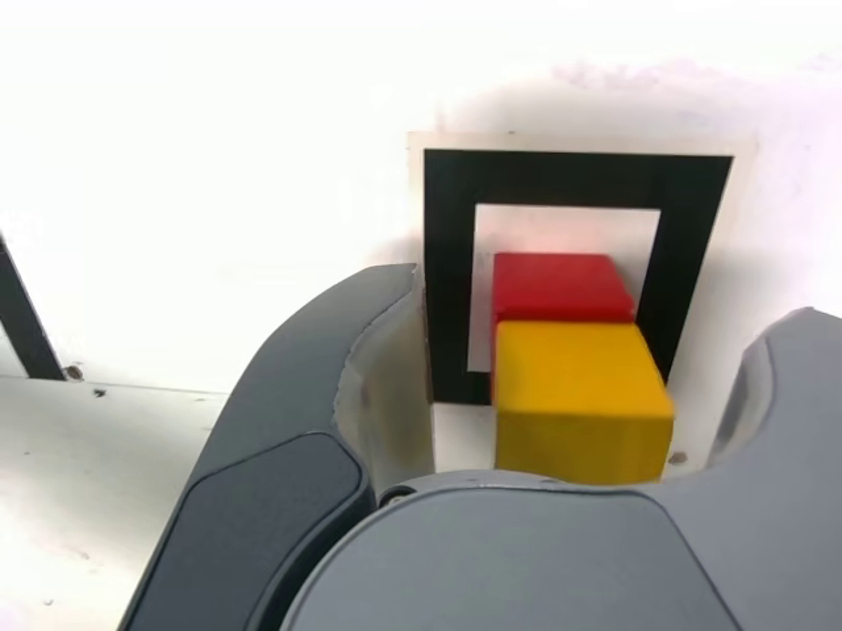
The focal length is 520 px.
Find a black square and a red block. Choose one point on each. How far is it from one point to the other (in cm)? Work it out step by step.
Black square: at (682, 187), depth ≈ 16.6 cm
Red block: at (559, 288), depth ≈ 15.9 cm
Gap in the image plane ≈ 5.4 cm
Depth gap = 16.6 − 15.9 = 0.7 cm
Distance = √(gap in the image plane² + depth gap²) = √(5.4² + 0.7²) = 5.4 cm
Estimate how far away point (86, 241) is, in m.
0.201
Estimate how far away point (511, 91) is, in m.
0.157
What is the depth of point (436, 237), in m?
0.184
